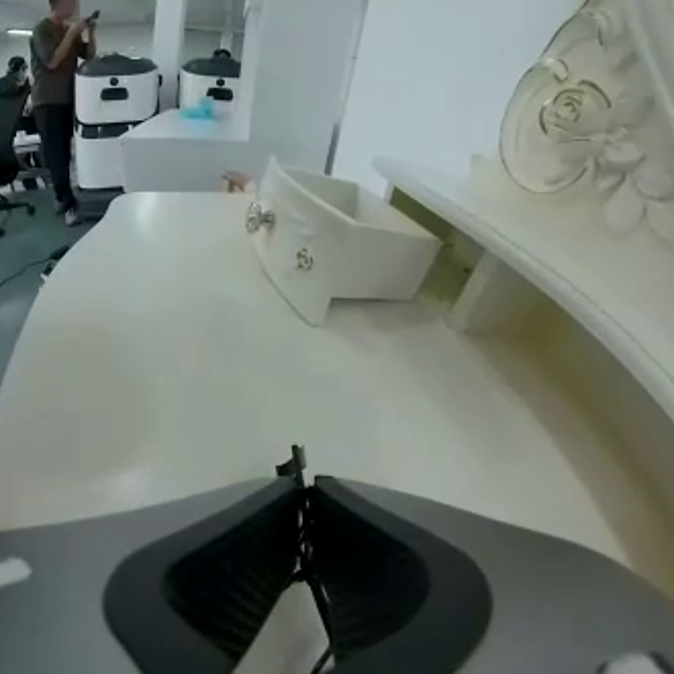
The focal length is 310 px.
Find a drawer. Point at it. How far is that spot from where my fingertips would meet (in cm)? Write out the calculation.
Where the fingertips would meet: at (288, 479), depth ~ 10.7 cm
Drawer: at (344, 246), depth ~ 18.7 cm
Ahead = object depth - fingertip depth = 18.7 - 10.7 = 8.0 cm
Right of the fingertips ~ 3.0 cm
Down from the fingertips ~ -10.8 cm
Straight-line distance = sqrt(ahead**2 + right**2 + down**2) = sqrt(8.0**2 + 3.0**2 + (-10.8)**2) = 13.8 cm
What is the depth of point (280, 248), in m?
0.24
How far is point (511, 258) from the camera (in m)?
0.17
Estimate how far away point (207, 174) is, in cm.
84.7
